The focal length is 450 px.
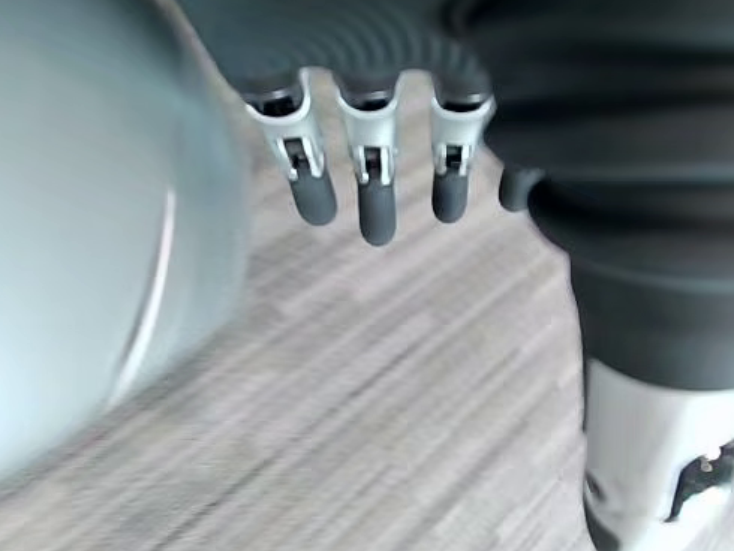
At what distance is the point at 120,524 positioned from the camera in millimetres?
544

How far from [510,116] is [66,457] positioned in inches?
24.44

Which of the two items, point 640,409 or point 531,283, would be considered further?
point 531,283

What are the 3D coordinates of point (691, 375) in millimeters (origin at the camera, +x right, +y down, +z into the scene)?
(86, 26, 109)

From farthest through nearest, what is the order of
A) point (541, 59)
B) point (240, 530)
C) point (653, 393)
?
point (240, 530), point (653, 393), point (541, 59)

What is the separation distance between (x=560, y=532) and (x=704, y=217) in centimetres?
98.7

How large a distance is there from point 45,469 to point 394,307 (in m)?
0.459

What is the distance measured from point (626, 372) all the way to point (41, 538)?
2.093ft

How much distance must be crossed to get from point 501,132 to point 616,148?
0.063 ft

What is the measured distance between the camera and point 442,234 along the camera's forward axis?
0.736 m

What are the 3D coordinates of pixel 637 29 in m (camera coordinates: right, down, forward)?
(0.033, -0.030, 0.055)

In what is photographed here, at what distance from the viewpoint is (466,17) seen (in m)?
0.066

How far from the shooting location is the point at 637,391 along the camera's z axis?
0.400 ft

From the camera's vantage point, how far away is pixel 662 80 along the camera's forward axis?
0.243 ft

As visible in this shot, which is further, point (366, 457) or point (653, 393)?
point (366, 457)

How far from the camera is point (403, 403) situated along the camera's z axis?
701 millimetres

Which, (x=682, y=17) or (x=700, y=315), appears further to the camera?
(x=700, y=315)

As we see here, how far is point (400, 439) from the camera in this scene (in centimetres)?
70.0

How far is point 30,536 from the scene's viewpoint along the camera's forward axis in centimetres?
51.2

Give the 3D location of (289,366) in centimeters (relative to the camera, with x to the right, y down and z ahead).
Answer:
(-10.4, 12.5, 62.8)

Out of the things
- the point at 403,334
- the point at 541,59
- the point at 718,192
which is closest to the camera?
the point at 541,59

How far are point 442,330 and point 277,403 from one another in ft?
0.930

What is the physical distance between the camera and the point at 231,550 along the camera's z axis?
0.591m
